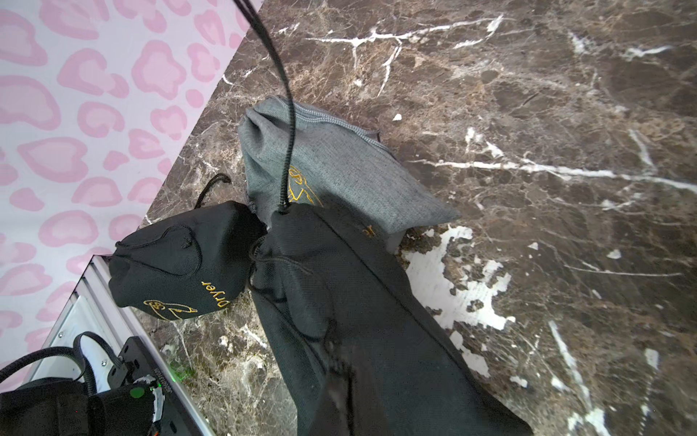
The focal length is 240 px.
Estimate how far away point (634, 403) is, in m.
0.171
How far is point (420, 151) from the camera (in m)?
0.275
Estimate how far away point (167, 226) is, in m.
0.270
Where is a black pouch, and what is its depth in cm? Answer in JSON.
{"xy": [180, 264], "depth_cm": 25.4}
